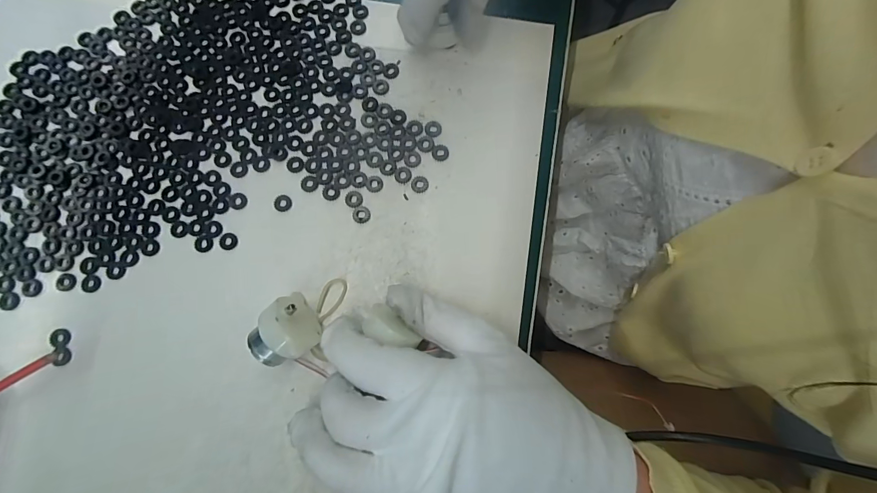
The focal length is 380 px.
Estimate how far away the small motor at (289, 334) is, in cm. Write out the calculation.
Endpoints: (253, 355), (313, 309)
Physical size ≈ 4.1 cm
Size in the image = sqrt((313 - 253)^2 + (355 - 309)^2) = 76 px
Depth = focal length * physical size / size in the image = 380 * 4.1 / 76 = 20.5 cm
